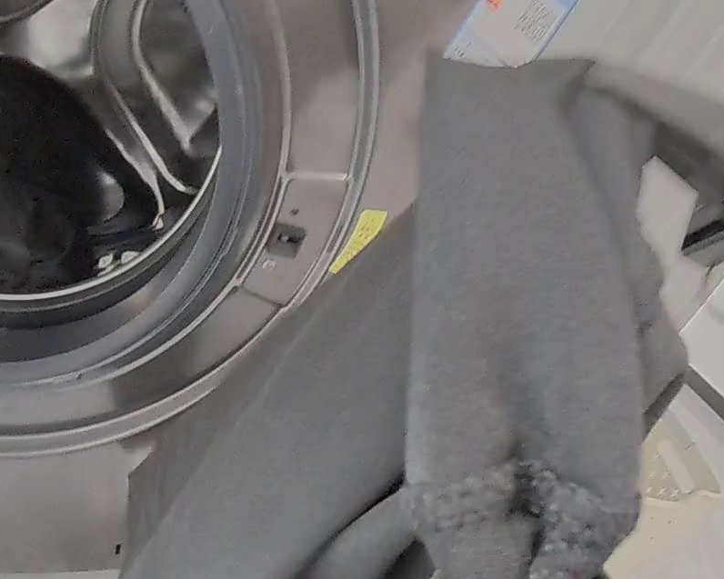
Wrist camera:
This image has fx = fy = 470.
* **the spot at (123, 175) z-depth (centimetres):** 54
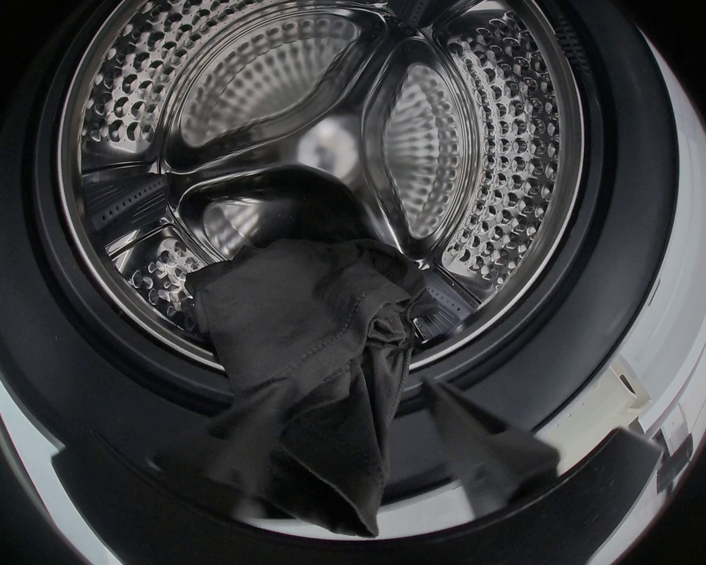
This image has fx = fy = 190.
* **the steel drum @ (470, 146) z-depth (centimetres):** 26
